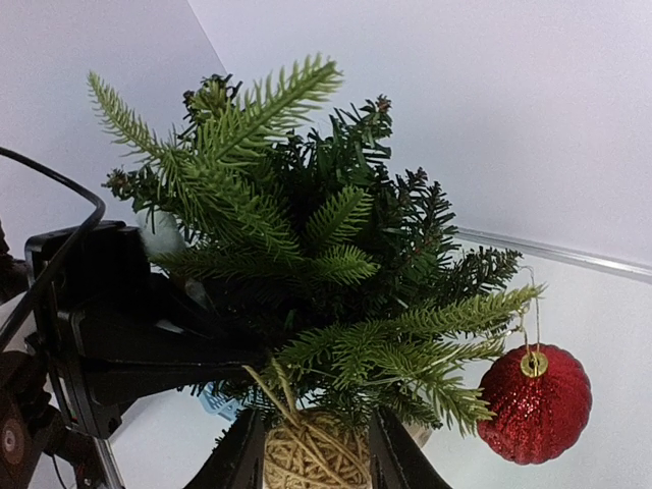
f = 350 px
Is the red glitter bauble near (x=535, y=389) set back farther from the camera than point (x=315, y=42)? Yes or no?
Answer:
no
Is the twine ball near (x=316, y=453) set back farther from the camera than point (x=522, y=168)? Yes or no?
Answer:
no
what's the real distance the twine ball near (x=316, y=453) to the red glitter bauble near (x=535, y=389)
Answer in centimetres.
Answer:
about 9.7 centimetres
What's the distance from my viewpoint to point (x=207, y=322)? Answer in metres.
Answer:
about 0.153 metres
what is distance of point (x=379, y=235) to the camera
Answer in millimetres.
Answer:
about 168 millimetres
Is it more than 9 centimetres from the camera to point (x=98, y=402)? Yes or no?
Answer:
yes
